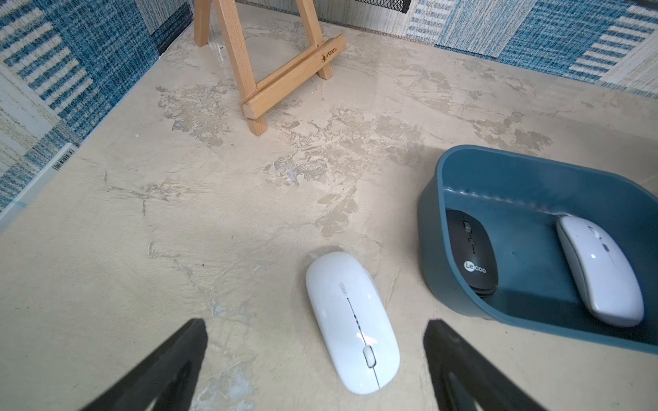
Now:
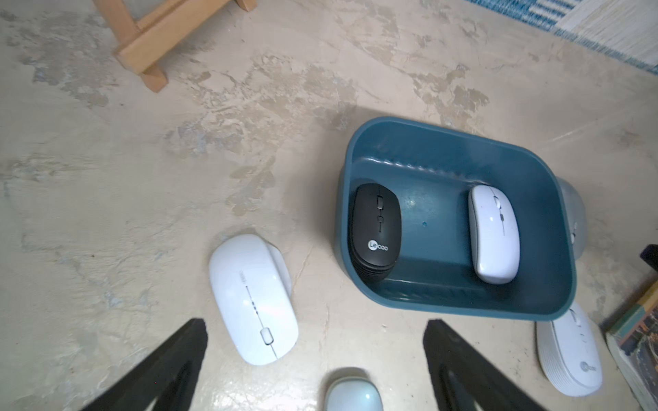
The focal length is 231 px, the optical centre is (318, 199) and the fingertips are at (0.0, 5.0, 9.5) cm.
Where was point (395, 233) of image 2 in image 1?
[489, 257]
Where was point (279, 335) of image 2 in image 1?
[381, 357]
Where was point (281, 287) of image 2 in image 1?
[380, 304]
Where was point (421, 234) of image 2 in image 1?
[512, 263]
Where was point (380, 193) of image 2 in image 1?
[465, 218]
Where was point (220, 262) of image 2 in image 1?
[318, 274]
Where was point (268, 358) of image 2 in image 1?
[370, 385]
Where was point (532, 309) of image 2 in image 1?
out of view
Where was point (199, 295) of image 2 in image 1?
[294, 311]
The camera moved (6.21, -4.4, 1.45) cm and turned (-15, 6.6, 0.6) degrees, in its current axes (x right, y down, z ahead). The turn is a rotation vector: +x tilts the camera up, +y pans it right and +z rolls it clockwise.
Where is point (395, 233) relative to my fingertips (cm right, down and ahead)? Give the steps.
In image 1: (489, 257)
Lens distortion: small
With the camera's turn undone = (489, 257) rotated by (15, -6.6, -0.6) degrees = (447, 192)
Parallax in x = 447 - 395 = 52 px
Pixels from centre = 447 - 318 = 129 px
Depth = (focal length × move right - pixels from centre × move ahead) / parallax = (231 × 6.21 - 129 × 1.45) / 52 = (1434.51 - 187.05) / 52 = 1247.46 / 52 = 24.0 cm
Right of the camera ≈ 8.1 cm
Down from the camera ≈ 3.3 cm
Offset = (right, down, depth) - fingertips = (8.1, 3.3, 24.0) - (0.0, 5.0, 9.5) = (8.1, -1.7, 14.5) cm
Is that point where the fingertips would close? no
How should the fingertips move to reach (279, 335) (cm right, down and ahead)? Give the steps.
In image 1: (381, 357)
Lens distortion: small
With the camera's turn undone = (381, 357) rotated by (15, -6.6, -0.6) degrees = (348, 277)
Parallax in x = 348 - 279 = 69 px
Pixels from centre = 348 - 318 = 30 px
Depth = (focal length × move right - pixels from centre × move ahead) / parallax = (231 × 6.21 - 30 × 1.45) / 69 = (1434.51 - 43.5) / 69 = 1391.01 / 69 = 20.2 cm
Right of the camera ≈ -3.4 cm
Down from the camera ≈ 11.2 cm
Offset = (right, down, depth) - fingertips = (-3.4, 11.2, 20.2) - (0.0, 5.0, 9.5) = (-3.4, 6.2, 10.7) cm
Is that point where the fingertips would close? no
